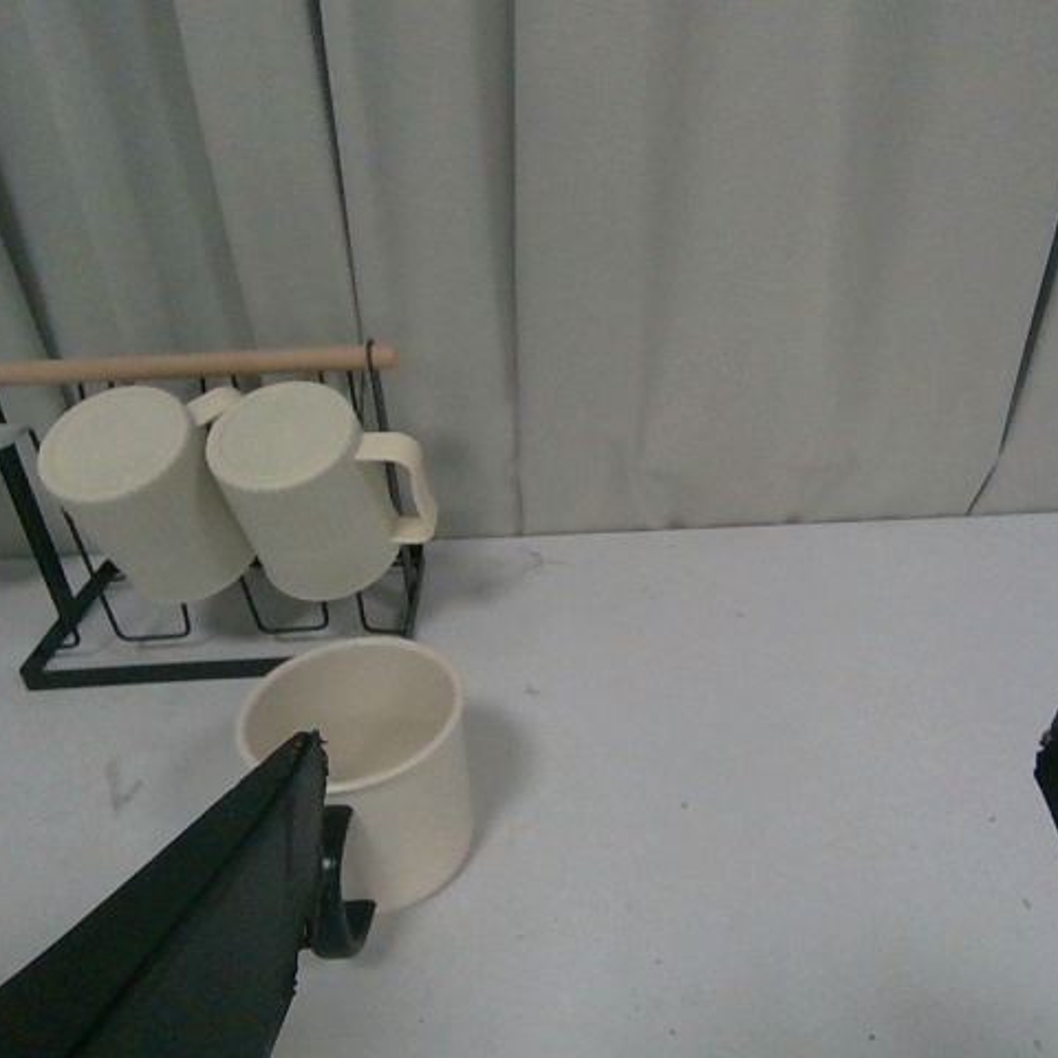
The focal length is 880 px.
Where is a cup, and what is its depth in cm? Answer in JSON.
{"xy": [382, 695], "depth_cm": 42.1}
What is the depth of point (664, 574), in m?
0.616
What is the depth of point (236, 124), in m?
0.471
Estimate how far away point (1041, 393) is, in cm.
59.2
